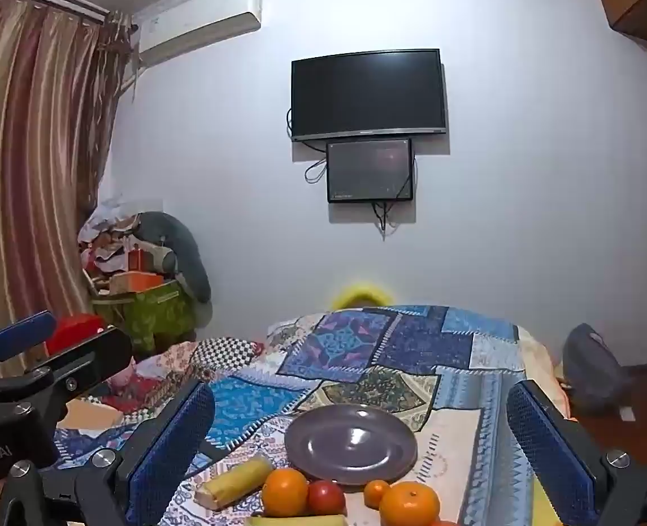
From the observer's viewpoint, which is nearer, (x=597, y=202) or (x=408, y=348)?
(x=408, y=348)

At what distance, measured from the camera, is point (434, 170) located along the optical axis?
4.986ft

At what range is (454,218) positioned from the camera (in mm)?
1527

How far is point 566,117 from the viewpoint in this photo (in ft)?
4.25

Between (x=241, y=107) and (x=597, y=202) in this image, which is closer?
(x=597, y=202)

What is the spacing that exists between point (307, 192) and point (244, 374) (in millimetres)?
1110

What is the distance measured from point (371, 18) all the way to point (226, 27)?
31.91 inches

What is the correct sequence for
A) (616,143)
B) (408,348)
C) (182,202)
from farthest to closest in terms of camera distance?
(182,202) → (616,143) → (408,348)

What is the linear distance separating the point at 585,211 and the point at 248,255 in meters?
1.74

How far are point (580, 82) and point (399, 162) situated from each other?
3.558 feet

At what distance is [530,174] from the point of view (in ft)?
4.58

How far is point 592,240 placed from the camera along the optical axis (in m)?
1.34

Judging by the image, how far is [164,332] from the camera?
5.379ft

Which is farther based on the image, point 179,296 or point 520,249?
point 179,296

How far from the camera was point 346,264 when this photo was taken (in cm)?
169.3

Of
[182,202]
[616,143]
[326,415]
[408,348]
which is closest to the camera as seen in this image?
[326,415]

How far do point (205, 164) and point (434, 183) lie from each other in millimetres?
1219

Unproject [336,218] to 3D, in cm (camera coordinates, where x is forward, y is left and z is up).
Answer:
(167.6, -6.1, 21.4)

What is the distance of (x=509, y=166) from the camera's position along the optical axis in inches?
55.88

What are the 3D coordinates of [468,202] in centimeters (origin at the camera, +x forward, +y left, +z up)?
(150.0, -66.0, 28.9)

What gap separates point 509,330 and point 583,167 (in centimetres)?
113.5

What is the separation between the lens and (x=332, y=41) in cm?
155.0

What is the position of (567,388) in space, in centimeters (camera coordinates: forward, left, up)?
(130.2, -116.8, -59.5)
